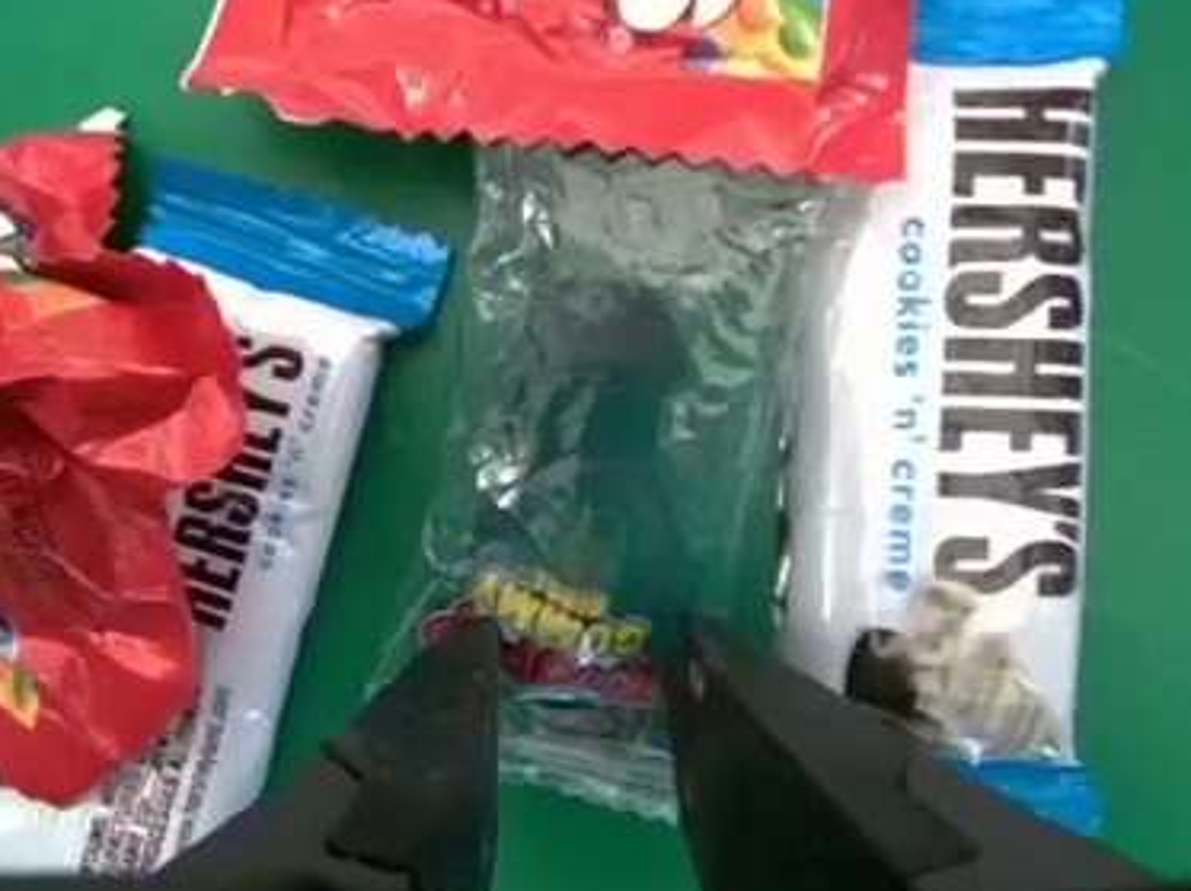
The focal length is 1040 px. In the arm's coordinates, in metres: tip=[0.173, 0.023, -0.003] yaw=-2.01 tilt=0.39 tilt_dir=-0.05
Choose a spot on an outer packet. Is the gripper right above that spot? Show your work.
Outer packet: at (694, 39)
Spot straight below the gripper: (592, 661)
Offset right in the picture ≈ 0.010 m
Offset up in the picture ≈ 0.060 m
Picture right, in the arm's axes = (cos(yaw), sin(yaw)) = (cos(-2.01), sin(-2.01)) = (-0.425, -0.905)
Picture up, in the arm's axes = (-sin(yaw), cos(yaw)) = (0.905, -0.425)
Move = offset right × picture right + offset up × picture up = 0.010 × (-0.425, -0.905) + 0.060 × (0.905, -0.425) = (0.050, -0.035) m
Target = tip + move = (0.173, 0.023) + (0.050, -0.035) = (0.223, -0.012) m
Length of the move = √(0.050² + (-0.035)²) = 0.061 m
Lined up (within 0.02 m)? 0.061 ≥ 0.02, so no
